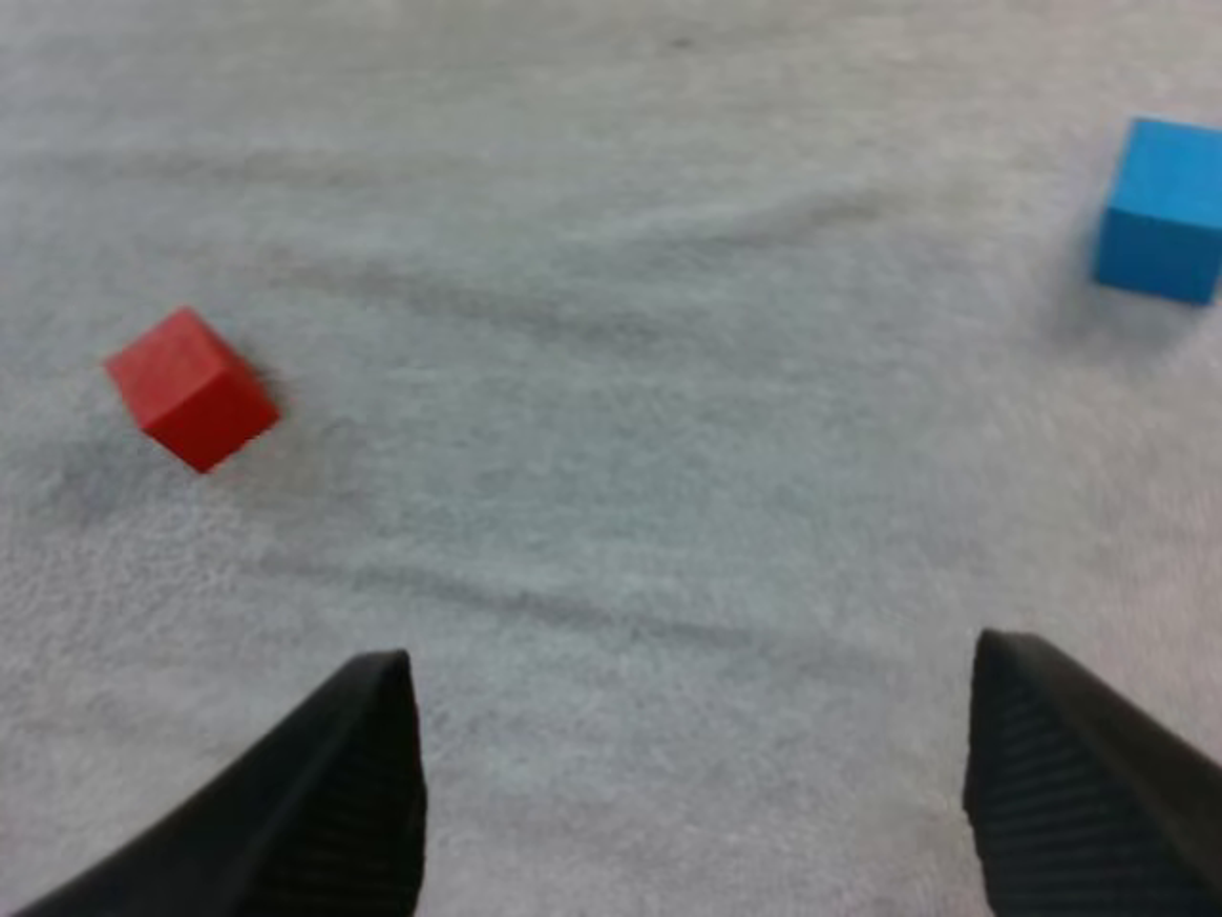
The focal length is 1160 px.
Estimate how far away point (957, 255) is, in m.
0.425
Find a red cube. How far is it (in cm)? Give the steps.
Location: (191, 390)
Endpoints: (149, 331), (235, 451)
Span in the image = √((235 − 149)² + (451 − 331)²) = 148 px
Real span ≈ 5.5 cm
Distance from the camera = focal length × real span ÷ span in the image = 1160 × 5.5 ÷ 148 = 43.1 cm
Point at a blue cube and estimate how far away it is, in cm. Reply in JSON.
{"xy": [1165, 235], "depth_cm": 37.4}
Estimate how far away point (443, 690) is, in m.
0.399
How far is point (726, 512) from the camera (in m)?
0.403
